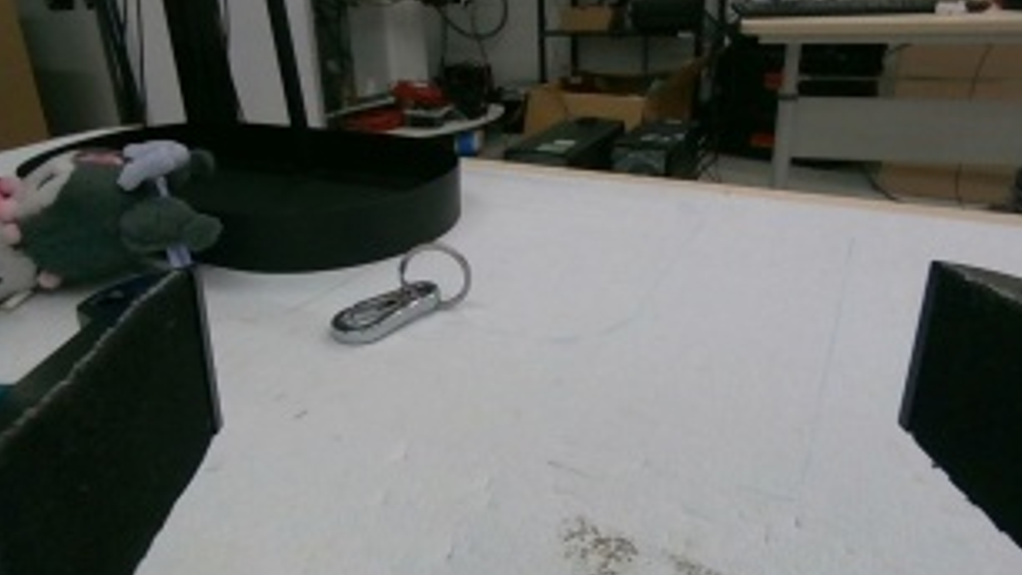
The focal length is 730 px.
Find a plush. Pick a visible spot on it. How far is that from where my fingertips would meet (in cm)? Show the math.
Where the fingertips would meet: at (538, 305), depth ≈ 11.2 cm
Plush: at (81, 222), depth ≈ 31.1 cm
Forward = object depth − fingertip depth = 31.1 − 11.2 = 19.9 cm
Right of the fingertips ≈ -18.1 cm
Down from the fingertips ≈ -2.4 cm
Straight-line distance = √(forward² + right² + down²) = √(19.9² + (-18.1)² + (-2.4)²) = 27.0 cm
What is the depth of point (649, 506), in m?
0.189
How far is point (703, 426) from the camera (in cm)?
21.9
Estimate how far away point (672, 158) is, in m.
1.773
